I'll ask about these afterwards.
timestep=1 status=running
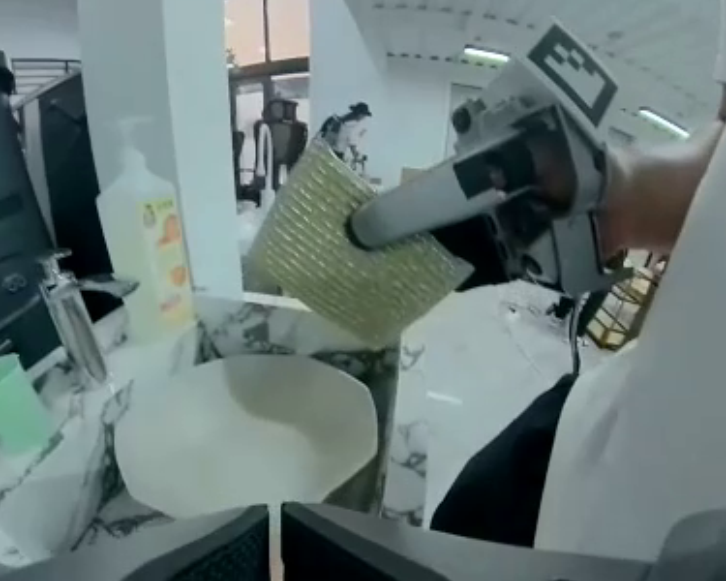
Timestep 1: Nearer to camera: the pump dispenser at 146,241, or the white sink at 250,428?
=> It's the pump dispenser.
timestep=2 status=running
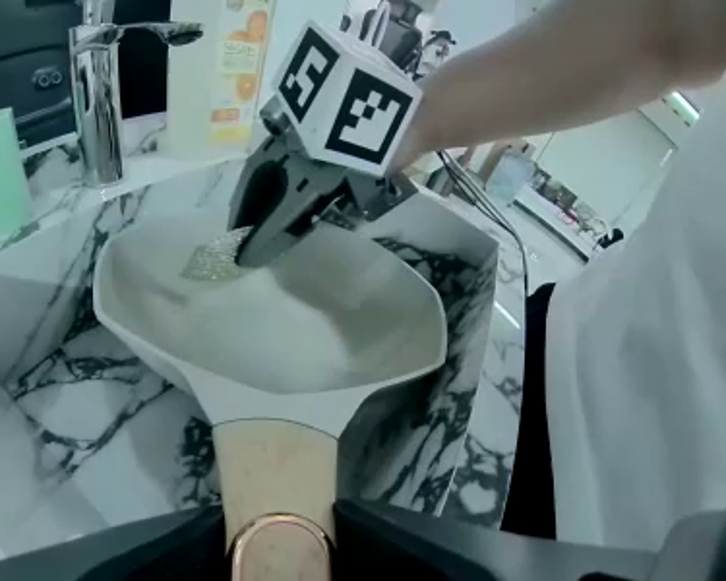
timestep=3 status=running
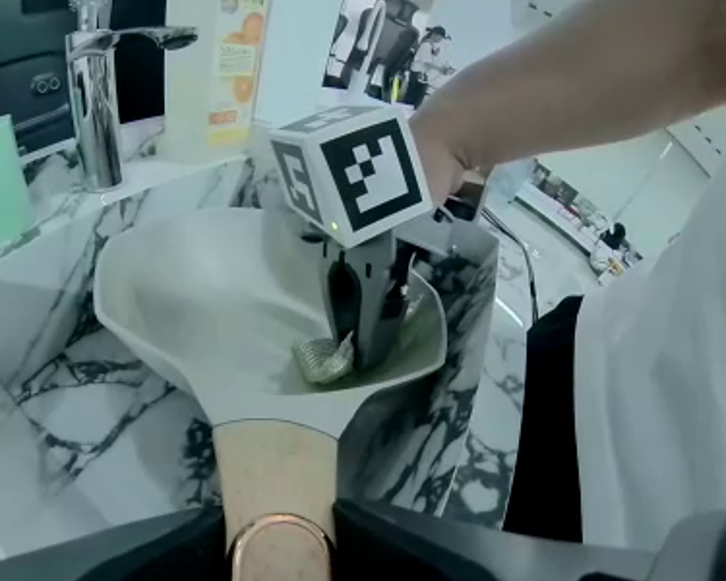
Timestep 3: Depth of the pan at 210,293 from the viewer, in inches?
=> It's roughly 12.3 inches from the lens.
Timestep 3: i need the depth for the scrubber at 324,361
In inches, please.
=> Close to 10.1 inches.
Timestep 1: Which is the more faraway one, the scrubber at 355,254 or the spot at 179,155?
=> The spot at 179,155 is further.
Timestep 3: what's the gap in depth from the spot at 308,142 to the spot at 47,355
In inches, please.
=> 1.2 inches, approximately.
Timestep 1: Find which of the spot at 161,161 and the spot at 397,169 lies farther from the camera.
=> The spot at 397,169, by depth.
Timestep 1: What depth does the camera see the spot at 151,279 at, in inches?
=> Roughly 12.8 inches from the viewpoint.
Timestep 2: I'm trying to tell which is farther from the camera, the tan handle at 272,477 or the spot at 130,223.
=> That's the spot at 130,223.
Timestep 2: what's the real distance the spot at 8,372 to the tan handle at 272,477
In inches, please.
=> Roughly 12.0 inches.
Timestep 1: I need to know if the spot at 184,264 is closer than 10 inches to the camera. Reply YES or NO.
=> NO.
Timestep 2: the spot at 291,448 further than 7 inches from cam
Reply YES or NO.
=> NO.
